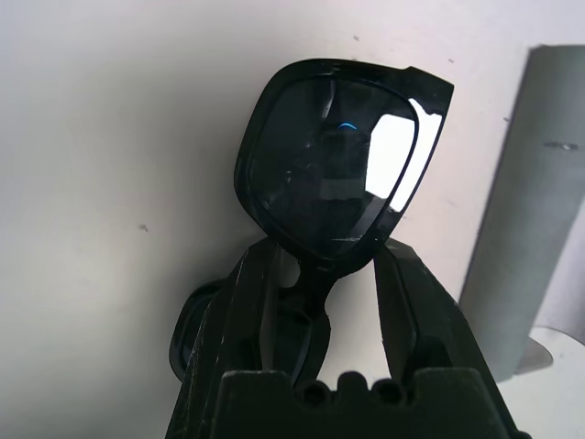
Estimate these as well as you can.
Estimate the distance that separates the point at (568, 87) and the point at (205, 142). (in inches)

5.1

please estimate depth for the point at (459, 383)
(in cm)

6.3

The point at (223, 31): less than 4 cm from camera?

No.

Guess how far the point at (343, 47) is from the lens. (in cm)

10.9

